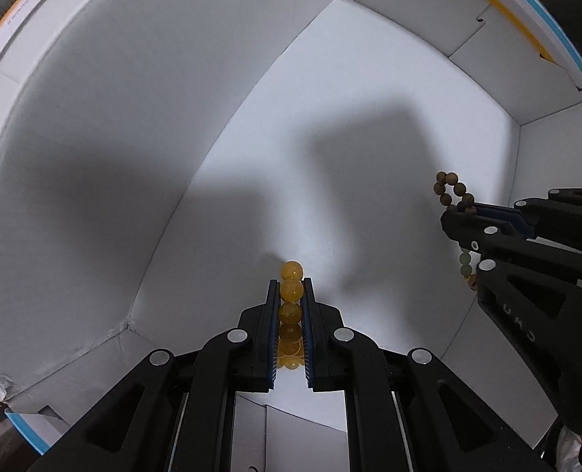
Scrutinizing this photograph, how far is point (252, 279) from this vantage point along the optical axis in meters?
0.145

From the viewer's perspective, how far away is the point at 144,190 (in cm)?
10.0

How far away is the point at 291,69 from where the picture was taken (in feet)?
0.470

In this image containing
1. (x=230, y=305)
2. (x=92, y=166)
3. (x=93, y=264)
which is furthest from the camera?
(x=230, y=305)

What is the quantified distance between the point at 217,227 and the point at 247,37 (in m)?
0.108

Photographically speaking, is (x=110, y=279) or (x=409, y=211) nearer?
(x=110, y=279)

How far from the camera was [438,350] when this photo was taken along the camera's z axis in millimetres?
154

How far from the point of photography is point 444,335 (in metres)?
0.154

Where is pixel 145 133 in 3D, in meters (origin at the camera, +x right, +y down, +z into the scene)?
(-0.056, -0.039, 0.079)

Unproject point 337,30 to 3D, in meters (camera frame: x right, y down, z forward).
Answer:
(0.036, -0.159, 0.144)

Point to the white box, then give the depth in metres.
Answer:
[87, 157], 0.056 metres

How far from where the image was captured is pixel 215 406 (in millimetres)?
47

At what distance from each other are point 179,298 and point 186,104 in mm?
111

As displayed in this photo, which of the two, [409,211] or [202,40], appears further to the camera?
[409,211]

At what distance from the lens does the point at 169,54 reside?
0.205 ft

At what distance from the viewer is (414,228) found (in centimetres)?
14.9

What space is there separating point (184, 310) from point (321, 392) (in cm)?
10.8

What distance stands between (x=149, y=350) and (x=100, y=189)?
116mm
